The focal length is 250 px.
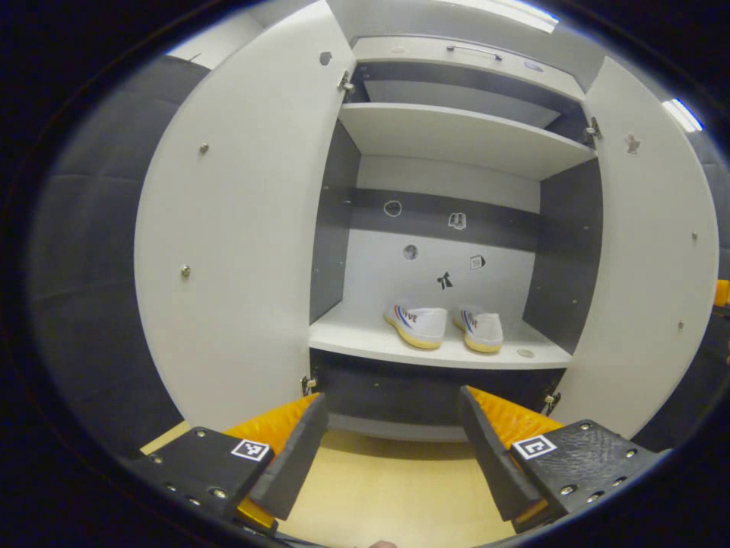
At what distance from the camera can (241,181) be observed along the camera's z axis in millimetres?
183

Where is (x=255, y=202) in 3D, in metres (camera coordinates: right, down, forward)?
(-0.108, -0.079, 0.210)

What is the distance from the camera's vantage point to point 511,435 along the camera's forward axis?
69 millimetres

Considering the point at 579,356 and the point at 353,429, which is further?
the point at 353,429

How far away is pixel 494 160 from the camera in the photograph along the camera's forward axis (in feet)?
1.528

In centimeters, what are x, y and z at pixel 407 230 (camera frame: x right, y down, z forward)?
(10.5, -12.1, 58.3)

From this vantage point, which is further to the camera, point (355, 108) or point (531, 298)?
point (531, 298)

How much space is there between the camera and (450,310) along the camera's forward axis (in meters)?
0.584

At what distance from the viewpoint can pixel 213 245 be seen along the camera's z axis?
16.9 centimetres

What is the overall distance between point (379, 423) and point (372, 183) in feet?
2.161

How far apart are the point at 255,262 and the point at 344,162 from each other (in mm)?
357

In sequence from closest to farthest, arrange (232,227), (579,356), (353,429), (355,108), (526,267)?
1. (232,227)
2. (579,356)
3. (355,108)
4. (353,429)
5. (526,267)

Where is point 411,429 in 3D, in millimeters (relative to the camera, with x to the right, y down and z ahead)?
(90, 389, 425)

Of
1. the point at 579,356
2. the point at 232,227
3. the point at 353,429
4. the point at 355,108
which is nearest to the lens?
the point at 232,227

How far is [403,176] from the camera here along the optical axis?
0.571 metres

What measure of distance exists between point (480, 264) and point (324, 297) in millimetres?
386

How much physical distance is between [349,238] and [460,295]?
326 millimetres

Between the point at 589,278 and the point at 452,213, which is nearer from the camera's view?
the point at 589,278

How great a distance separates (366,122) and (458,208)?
322 mm

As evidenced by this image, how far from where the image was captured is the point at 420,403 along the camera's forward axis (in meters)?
0.498

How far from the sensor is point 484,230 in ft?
1.794

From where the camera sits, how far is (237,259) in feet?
0.665

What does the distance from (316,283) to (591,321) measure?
1.637 feet
